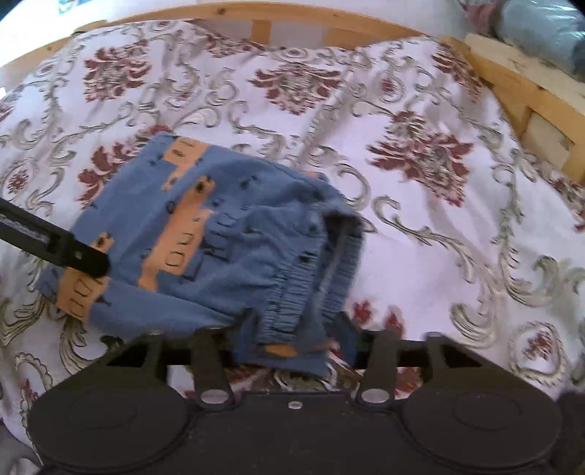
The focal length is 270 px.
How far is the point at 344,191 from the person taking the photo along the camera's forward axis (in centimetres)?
28.0

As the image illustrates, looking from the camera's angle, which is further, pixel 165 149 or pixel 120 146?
pixel 120 146

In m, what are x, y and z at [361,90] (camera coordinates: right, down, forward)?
(0.109, -0.269, 0.390)

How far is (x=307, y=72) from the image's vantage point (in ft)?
1.375

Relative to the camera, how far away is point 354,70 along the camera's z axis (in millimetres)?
395

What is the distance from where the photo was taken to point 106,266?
0.166m

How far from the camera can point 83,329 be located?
150 millimetres

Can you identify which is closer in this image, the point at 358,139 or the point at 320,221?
the point at 320,221

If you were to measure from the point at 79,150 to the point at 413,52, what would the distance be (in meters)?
0.643

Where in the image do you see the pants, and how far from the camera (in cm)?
(219,227), 18.3 cm

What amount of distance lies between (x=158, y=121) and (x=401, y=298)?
399mm

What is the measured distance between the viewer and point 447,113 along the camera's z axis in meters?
0.362

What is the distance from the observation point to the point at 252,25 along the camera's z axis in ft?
1.709

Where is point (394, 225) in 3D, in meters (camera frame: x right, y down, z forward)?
(0.092, -0.024, 0.245)

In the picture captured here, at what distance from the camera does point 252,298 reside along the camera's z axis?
164 millimetres

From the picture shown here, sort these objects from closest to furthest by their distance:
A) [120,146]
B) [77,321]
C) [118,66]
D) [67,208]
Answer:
1. [77,321]
2. [67,208]
3. [120,146]
4. [118,66]

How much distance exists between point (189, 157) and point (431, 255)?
0.755 feet

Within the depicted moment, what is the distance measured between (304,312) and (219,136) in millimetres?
293
